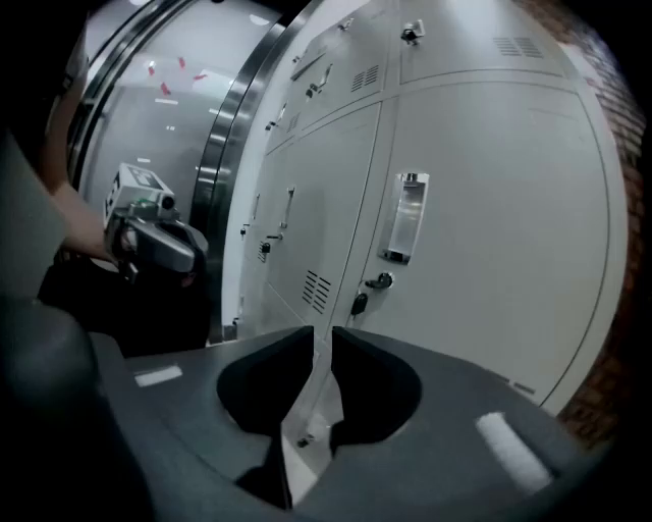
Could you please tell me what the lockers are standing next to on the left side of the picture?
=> The lockers are next to a glass panel or door with a shiny metal frame.
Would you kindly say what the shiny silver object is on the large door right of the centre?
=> A recessed metal door handle
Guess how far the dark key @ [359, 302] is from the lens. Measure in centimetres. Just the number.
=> 20.7
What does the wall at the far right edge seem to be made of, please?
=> Brick
